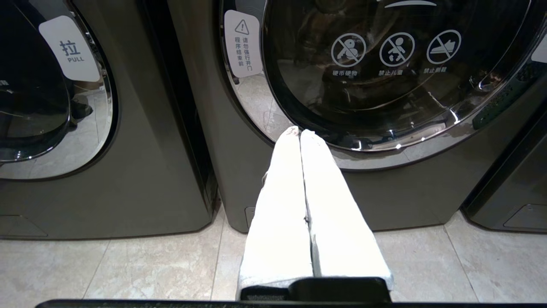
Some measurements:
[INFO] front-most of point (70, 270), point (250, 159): Point (250, 159)
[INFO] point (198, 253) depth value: 81.2 cm
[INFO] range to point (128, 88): 48.7 cm
